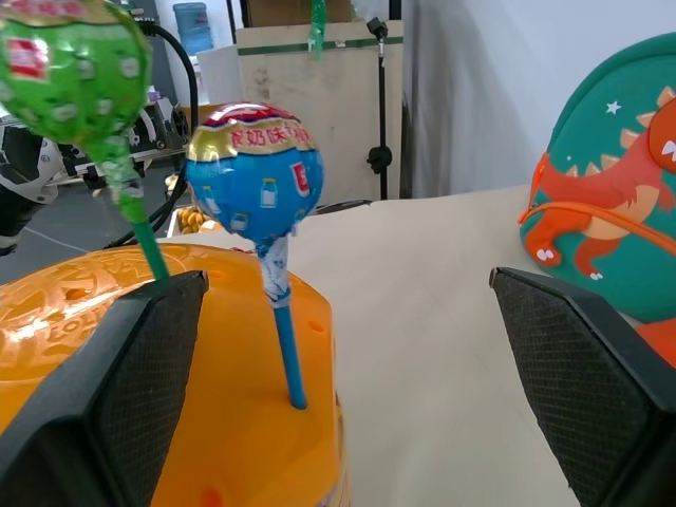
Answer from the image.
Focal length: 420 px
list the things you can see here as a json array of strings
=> ["blue lollipop", "green lollipop", "orange plastic holder", "black gripper fingers", "green round item with an orange dinosaur", "light-coloured tabletop", "black stand", "water jug"]
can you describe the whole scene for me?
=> two wrapped lollipops, one green and one blue, stick up from a shiny orange holder on a light-coloured table. a green item with an orange dinosaur on it sits on the right, and black gripper fingers come in from both sides. behind the table there's a cluttered room with a black stand, cables and a big water jug.
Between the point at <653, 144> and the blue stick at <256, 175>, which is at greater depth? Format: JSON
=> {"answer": "point at <653, 144>"}
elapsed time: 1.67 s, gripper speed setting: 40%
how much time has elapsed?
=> 1.67 s
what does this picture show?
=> a gripper's two black fingers over a pale table, with wrapped lollipops standing in an orange plastic holder and a dinosaur-decorated item off to the right.
